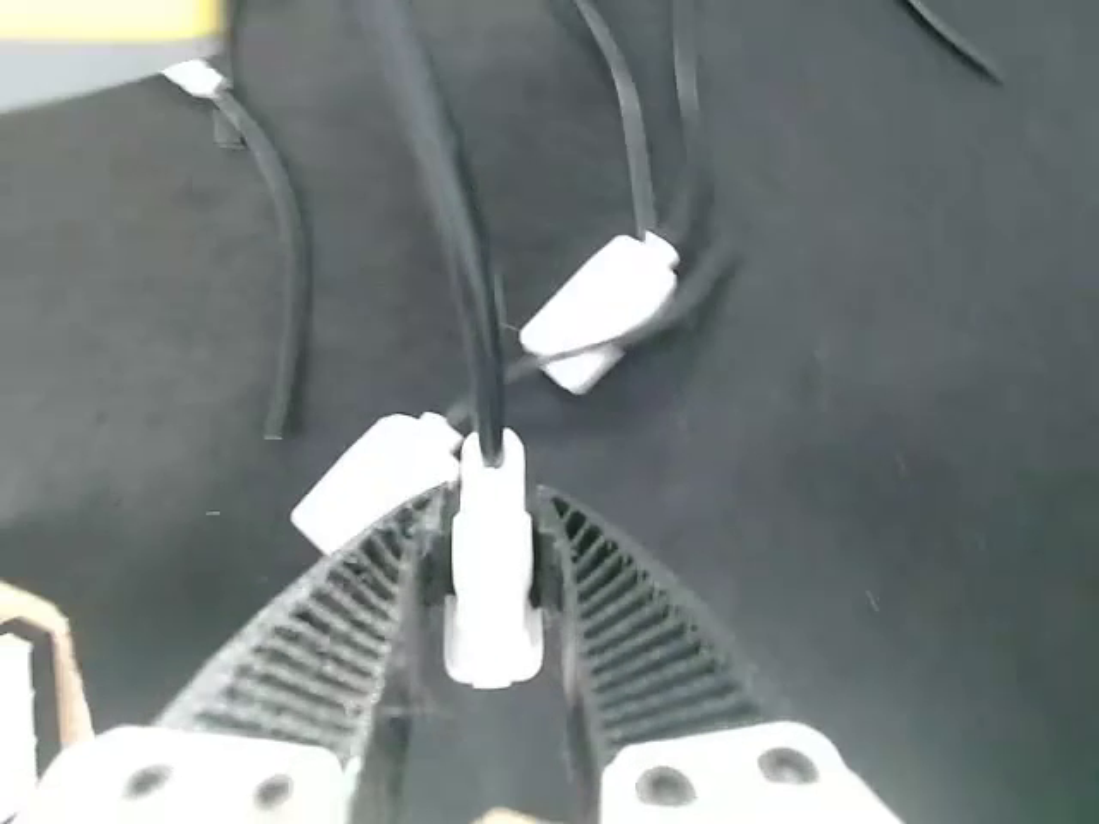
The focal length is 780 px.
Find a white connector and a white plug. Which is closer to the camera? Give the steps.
White connector: pixel (601, 302), depth ~ 24.8 cm
White plug: pixel (490, 599), depth ~ 11.8 cm
Depths: 11.8 < 24.8
Closer to the camera: white plug
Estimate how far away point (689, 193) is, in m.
0.272
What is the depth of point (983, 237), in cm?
26.7
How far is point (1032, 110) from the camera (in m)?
0.269
